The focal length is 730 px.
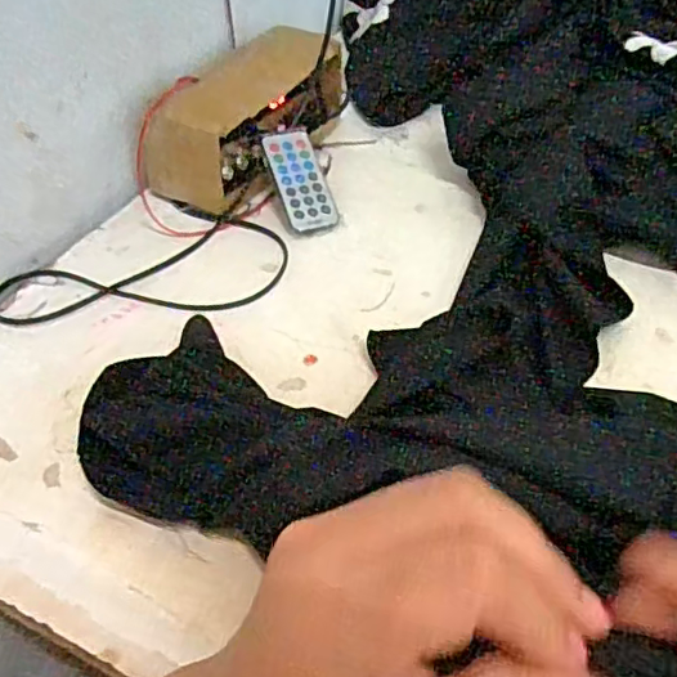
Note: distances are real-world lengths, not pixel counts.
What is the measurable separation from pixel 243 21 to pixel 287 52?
0.079m

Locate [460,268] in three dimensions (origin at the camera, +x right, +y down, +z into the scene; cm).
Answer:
(8.7, -5.1, 52.2)

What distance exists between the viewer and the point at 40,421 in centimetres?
42.6

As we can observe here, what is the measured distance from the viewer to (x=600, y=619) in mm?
179

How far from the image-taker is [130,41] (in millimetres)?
525

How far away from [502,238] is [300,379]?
0.190 m

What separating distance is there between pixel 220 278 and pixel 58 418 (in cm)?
14.7

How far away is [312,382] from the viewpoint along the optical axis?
1.485 ft

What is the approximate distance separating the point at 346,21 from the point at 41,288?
477 millimetres

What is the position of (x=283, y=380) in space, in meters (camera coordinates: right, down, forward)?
(-0.034, 0.026, 0.453)

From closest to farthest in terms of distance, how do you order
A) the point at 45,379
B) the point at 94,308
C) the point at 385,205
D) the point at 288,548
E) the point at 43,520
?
1. the point at 288,548
2. the point at 43,520
3. the point at 45,379
4. the point at 94,308
5. the point at 385,205

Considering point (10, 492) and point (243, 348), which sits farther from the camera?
point (243, 348)

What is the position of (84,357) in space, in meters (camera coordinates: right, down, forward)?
(-0.161, 0.012, 0.459)

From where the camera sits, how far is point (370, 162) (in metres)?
0.617

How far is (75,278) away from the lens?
0.514 meters

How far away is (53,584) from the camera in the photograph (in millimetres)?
362

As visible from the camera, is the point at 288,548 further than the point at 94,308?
No

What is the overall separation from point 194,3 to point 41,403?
34.2 centimetres

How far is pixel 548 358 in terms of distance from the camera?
0.443 meters

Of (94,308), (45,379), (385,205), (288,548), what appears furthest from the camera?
(385,205)

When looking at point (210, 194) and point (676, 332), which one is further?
point (210, 194)

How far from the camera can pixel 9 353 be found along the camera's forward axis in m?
0.459

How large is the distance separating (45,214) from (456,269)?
0.963ft
